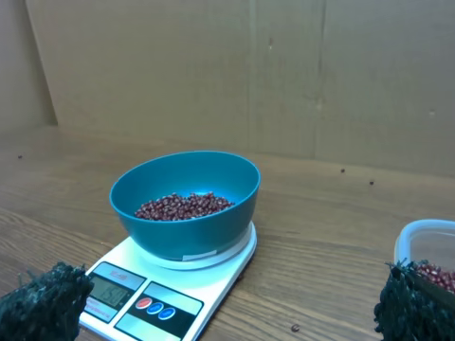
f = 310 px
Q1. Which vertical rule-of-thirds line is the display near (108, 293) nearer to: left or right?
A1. left

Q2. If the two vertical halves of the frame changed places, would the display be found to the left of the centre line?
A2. no

